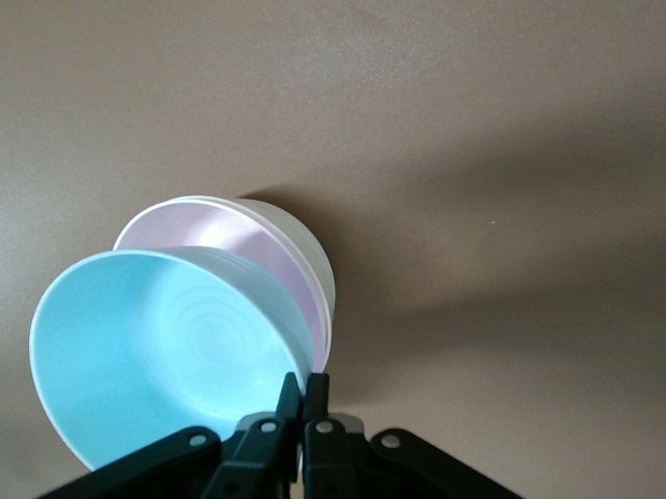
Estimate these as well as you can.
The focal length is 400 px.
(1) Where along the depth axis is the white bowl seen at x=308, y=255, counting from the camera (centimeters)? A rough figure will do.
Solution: 20
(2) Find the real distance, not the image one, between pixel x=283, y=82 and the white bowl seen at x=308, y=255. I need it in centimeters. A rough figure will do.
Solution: 9
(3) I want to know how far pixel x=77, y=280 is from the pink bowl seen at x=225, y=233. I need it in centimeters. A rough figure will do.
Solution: 8
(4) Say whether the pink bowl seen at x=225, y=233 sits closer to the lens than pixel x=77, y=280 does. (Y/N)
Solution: N
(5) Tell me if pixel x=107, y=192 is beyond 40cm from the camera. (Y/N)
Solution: N
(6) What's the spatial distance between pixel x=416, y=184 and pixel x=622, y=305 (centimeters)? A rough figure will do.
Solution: 11
